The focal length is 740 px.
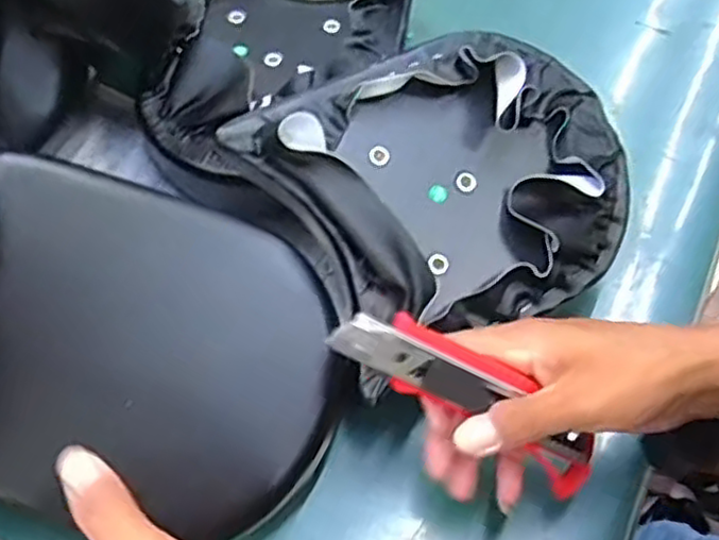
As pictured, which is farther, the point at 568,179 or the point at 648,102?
the point at 648,102

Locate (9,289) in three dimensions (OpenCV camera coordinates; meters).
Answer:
(-0.184, 0.010, 0.388)

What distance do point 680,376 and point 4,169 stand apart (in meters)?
0.35

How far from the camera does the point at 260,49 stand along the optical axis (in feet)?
1.71

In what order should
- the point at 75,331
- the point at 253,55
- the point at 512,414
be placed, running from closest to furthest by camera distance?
the point at 512,414, the point at 75,331, the point at 253,55

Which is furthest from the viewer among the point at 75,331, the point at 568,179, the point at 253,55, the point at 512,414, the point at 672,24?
the point at 672,24

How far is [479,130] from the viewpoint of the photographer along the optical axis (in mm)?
433

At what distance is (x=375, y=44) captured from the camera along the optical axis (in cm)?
52.5

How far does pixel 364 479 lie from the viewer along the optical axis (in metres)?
0.41

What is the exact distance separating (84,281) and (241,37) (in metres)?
0.23

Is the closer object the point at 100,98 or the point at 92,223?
the point at 92,223

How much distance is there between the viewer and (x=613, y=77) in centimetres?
57.5

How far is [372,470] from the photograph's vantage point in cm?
41.7

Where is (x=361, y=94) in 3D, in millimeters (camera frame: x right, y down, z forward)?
(1, -100, 418)

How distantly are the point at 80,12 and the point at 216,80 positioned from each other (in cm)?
9.8

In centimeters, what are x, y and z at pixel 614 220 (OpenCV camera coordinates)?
(15.2, -2.9, 44.0)

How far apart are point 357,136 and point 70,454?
0.739 feet

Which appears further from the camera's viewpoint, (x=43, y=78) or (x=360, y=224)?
(x=43, y=78)

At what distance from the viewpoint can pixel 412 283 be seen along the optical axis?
39.0 cm

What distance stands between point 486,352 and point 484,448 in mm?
44

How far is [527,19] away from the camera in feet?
2.05

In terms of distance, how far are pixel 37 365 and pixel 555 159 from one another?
1.012ft

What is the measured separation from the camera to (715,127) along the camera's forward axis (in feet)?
1.79
